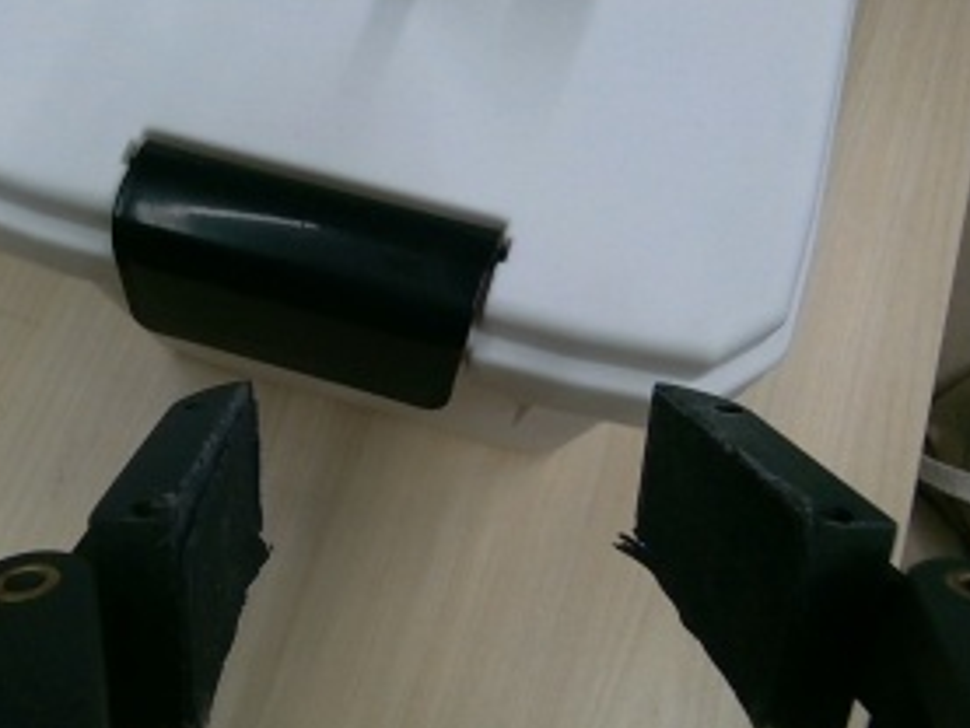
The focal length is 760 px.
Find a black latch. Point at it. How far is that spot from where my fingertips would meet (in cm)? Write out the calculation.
Where the fingertips would meet: pixel (449, 439), depth ≈ 11.4 cm
Black latch: pixel (316, 278), depth ≈ 13.3 cm
Forward = object depth - fingertip depth = 13.3 - 11.4 = 1.9 cm
Right of the fingertips ≈ -2.2 cm
Down from the fingertips ≈ -2.7 cm
Distance = sqrt(forward^2 + right^2 + down^2) = sqrt(1.9^2 + (-2.2)^2 + (-2.7)^2) = 4.0 cm
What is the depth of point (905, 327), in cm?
27.9
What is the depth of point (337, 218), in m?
0.133
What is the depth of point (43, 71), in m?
0.144
